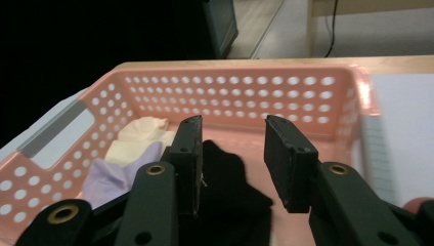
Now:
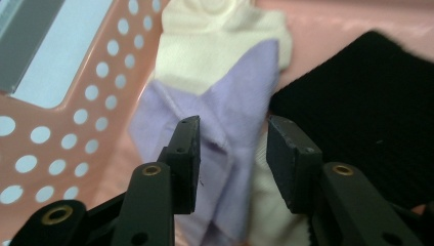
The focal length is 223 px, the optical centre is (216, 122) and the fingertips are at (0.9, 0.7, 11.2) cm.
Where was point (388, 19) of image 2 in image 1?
[219, 135]
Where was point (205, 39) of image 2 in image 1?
[135, 143]
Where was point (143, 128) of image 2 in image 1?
[90, 187]
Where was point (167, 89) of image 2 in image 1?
[108, 164]
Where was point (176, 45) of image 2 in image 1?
[120, 145]
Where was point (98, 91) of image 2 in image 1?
[71, 165]
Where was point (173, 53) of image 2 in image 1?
[117, 149]
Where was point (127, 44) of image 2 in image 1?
[95, 144]
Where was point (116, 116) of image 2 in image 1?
[77, 182]
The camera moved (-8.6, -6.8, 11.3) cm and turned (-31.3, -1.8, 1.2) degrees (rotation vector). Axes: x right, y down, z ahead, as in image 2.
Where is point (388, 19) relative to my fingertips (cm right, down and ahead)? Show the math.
In image 1: (219, 135)
Lens distortion: small
Without the rotation = (219, 135) rotated by (31.3, 1.8, -1.2) degrees = (226, 3)
Disparity in x = 226 - 388 = -162 px
Pixels from centre = 226 - 216 = 10 px
Depth = (focal length * move right - pixels from centre * move ahead) / disparity = (223 * (-8.6) - 10 * 11.3) / (-162) = (-1917.8 - 113) / (-162) = -2030.8 / (-162) = 12.5 cm
Right of the camera = (x - centre x) * depth / focal length = (388 - 216) * 12.5 / 223 = 9.6 cm
Down from the camera = (y - centre y) * depth / focal length = (19 - 122) * 12.5 / 223 = -5.8 cm
Offset = (right, down, depth) - fingertips = (9.6, -5.8, 12.5) - (0.9, 0.7, 11.2) = (8.7, -6.5, 1.3) cm
Is that point where the fingertips would close? no
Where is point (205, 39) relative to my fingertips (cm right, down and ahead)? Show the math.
In image 1: (135, 143)
Lens distortion: small
Without the rotation = (135, 143) rotated by (31.3, 1.8, -1.2) degrees = (134, 16)
Disparity in x = 134 - 205 = -71 px
Pixels from centre = 134 - 216 = -82 px
Depth = (focal length * move right - pixels from centre * move ahead) / disparity = (223 * (-8.6) - (-82) * 11.3) / (-71) = (-1917.8 - (-926.6)) / (-71) = -991.2 / (-71) = 14.0 cm
Right of the camera = (x - centre x) * depth / focal length = (205 - 216) * 14.0 / 223 = -0.7 cm
Down from the camera = (y - centre y) * depth / focal length = (39 - 122) * 14.0 / 223 = -5.2 cm
Offset = (right, down, depth) - fingertips = (-0.7, -5.2, 14.0) - (0.9, 0.7, 11.2) = (-1.6, -5.9, 2.8) cm
Is that point where the fingertips would close? no
